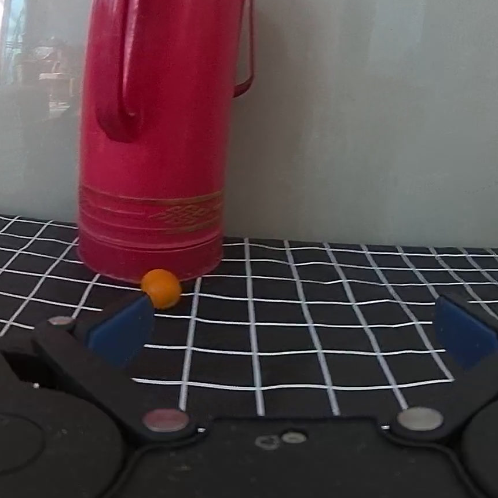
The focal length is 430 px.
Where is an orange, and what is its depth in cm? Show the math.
Position in the image: (161, 286)
Edge pixels: (150, 270), (174, 305)
Apparent size = sqrt((174 - 150)^2 + (305 - 270)^2) = 42 px
Real size ≈ 3.2 cm
Depth = focal length * real size / apparent size = 430 * 3.2 / 42 = 32.8 cm
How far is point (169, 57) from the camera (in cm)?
31.0
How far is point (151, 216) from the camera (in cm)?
34.2
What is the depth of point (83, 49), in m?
0.43
